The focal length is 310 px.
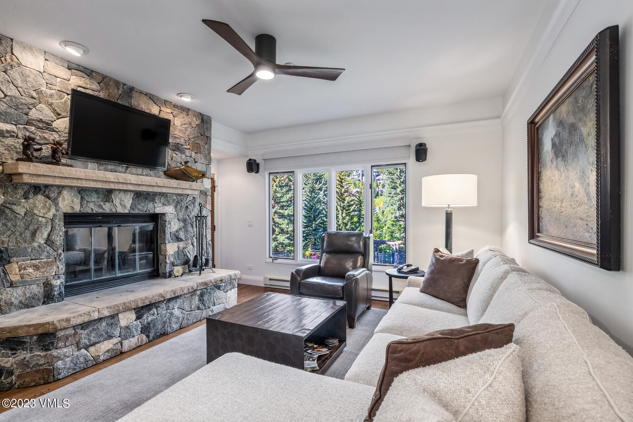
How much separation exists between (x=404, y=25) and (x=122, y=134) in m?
2.75

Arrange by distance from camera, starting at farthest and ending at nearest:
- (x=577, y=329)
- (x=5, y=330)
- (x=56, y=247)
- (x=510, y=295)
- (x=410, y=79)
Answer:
(x=410, y=79) > (x=56, y=247) > (x=5, y=330) > (x=510, y=295) > (x=577, y=329)

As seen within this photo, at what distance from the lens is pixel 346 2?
199 centimetres

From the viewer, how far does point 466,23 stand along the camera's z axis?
86.8 inches

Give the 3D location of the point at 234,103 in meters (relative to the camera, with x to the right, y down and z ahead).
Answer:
(-1.01, -1.32, 3.78)

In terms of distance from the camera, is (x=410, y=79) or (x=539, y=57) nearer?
(x=539, y=57)

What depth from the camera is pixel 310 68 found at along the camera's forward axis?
7.84 ft

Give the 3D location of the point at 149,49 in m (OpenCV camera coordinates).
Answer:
(-1.36, -1.33, 2.53)

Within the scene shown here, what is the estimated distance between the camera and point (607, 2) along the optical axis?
124cm

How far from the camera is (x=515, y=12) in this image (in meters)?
2.09

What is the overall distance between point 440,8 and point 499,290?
5.93ft

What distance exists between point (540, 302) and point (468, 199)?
2147 mm

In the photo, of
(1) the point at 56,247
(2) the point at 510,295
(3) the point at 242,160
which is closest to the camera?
(2) the point at 510,295

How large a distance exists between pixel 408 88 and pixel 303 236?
2.63 metres

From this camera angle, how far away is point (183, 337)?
2975mm

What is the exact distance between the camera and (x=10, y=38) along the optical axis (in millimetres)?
2361

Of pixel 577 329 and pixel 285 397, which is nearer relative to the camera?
pixel 577 329

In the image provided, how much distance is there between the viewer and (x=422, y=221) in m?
4.04

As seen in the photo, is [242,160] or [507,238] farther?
[242,160]

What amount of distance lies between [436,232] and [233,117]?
3.18m

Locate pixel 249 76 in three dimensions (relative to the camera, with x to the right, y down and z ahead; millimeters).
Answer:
(-546, -1094, 2518)

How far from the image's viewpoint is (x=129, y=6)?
6.63 feet

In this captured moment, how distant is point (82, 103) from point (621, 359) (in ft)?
12.1
